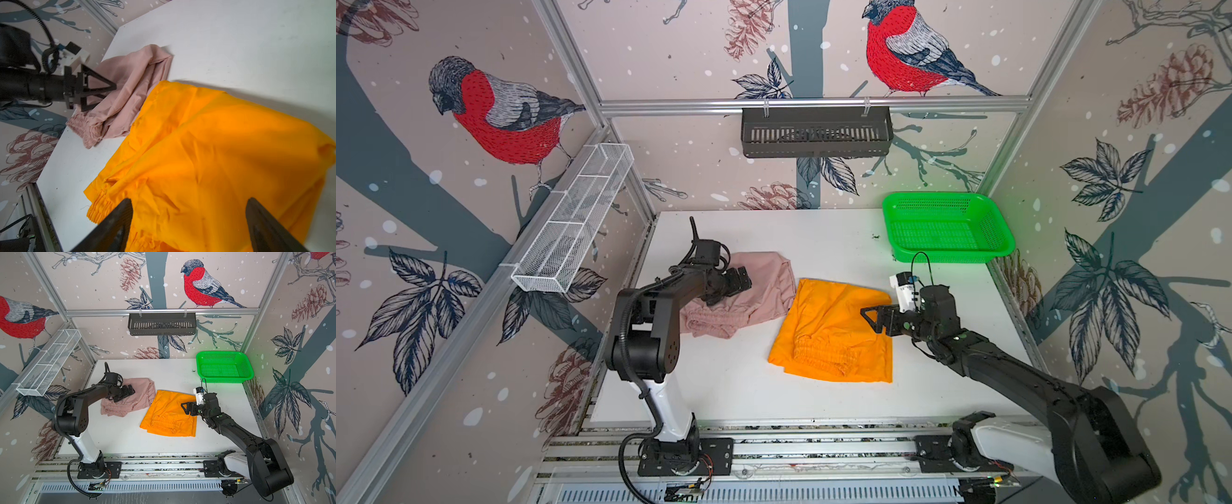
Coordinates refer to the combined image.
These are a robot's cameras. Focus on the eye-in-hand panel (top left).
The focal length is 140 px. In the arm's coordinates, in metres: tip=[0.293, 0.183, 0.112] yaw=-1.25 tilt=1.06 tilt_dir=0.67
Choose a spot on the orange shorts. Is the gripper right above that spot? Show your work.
Orange shorts: at (217, 141)
Where the gripper would land: (220, 204)
Offset right in the picture ≈ 0.005 m (measured in the arm's xy plane; from this camera angle, the point appears left of the landing spot)
Offset up in the picture ≈ 0.059 m
Picture right, in the arm's axes = (cos(yaw), sin(yaw)) = (cos(-1.25), sin(-1.25)) = (0.315, -0.949)
Picture up, in the arm's axes = (-sin(yaw), cos(yaw)) = (0.949, 0.315)
Move = offset right · picture right + offset up · picture up = 0.005 · (0.315, -0.949) + 0.059 · (0.949, 0.315) = (0.058, 0.014) m
Goal = tip + move = (0.293, 0.183) + (0.058, 0.014) = (0.351, 0.197) m
Length of the move = √(0.058² + 0.014²) = 0.060 m
Lined up (within 0.02 m)? 0.060 ≥ 0.02, so no
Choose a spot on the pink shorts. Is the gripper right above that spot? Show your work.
Pink shorts: at (130, 87)
Where the gripper would land: (220, 204)
Offset right in the picture ≈ -0.188 m
Offset up in the picture ≈ 0.225 m
Picture right, in the arm's axes = (cos(yaw), sin(yaw)) = (cos(-1.25), sin(-1.25)) = (0.315, -0.949)
Picture up, in the arm's axes = (-sin(yaw), cos(yaw)) = (0.949, 0.315)
Move = offset right · picture right + offset up · picture up = -0.188 · (0.315, -0.949) + 0.225 · (0.949, 0.315) = (0.154, 0.249) m
Goal = tip + move = (0.293, 0.183) + (0.154, 0.249) = (0.447, 0.432) m
Length of the move = √(0.154² + 0.249²) = 0.293 m
Lined up (within 0.02 m)? 0.293 ≥ 0.02, so no
